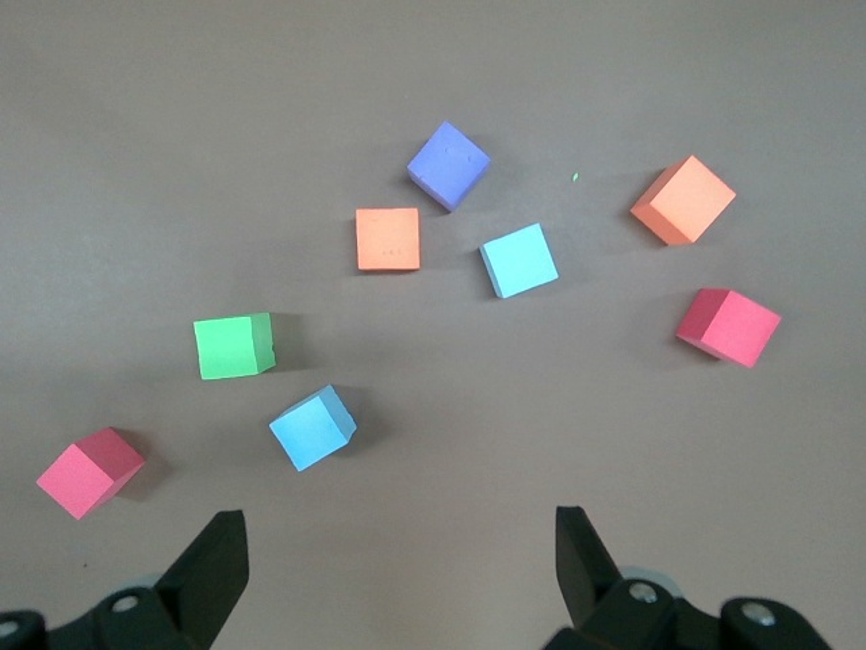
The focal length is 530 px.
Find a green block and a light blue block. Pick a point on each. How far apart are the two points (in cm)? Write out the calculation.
Green block: pixel (236, 345), depth ≈ 52.9 cm
Light blue block: pixel (518, 260), depth ≈ 51.8 cm
Offset across the image ≈ 29.7 cm
Depth offset = 52.9 - 51.8 = 1.1 cm
Distance = √(offset across the image² + depth offset²) = √(29.7² + 1.1²) = 29.7 cm
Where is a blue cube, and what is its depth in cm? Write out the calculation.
Position in the image: (449, 163)
Edges: (427, 191), (469, 141)
Apparent size = √((469 - 427)² + (191 - 141)²) = 65 px
Physical size ≈ 6.4 cm
Distance = focal length · physical size / apparent size = 530 · 6.4 / 65 = 52.2 cm
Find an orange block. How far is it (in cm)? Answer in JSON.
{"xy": [686, 197], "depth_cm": 51.3}
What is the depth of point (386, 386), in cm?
59.5
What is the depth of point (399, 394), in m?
0.596
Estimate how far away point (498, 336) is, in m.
0.587
